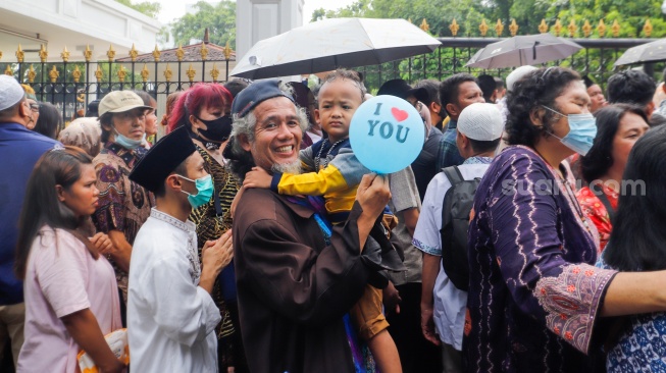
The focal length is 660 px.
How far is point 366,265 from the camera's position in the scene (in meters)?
2.44

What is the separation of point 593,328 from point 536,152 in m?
0.96

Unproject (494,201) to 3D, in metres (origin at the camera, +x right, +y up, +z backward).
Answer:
(0.59, -0.05, -2.45)

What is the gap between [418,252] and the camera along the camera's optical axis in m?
4.79

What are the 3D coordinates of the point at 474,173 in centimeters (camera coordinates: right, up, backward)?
(89, 8, -415)

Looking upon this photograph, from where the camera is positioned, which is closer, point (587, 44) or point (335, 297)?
point (335, 297)

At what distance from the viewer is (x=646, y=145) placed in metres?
2.09

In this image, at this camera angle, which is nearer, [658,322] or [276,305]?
[658,322]

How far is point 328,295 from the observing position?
2.33 meters

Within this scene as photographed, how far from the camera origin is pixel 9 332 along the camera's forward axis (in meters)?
4.19

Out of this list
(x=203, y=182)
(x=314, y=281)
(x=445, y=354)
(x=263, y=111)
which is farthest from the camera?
(x=445, y=354)

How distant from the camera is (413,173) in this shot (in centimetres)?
490

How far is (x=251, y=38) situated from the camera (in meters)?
7.71

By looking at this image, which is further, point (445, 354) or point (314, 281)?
point (445, 354)

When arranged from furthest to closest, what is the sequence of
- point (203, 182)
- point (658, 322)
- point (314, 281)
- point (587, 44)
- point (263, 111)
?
point (587, 44), point (203, 182), point (263, 111), point (314, 281), point (658, 322)

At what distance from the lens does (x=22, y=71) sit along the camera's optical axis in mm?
9461

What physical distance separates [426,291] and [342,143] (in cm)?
135

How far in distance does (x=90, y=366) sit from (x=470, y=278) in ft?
6.42

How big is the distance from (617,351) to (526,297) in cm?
32

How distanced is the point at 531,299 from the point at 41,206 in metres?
2.70

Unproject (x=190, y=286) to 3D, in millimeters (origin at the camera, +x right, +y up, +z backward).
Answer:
(-658, -463, -3062)

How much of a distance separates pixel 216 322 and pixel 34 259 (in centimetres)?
107

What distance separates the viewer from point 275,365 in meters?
2.45
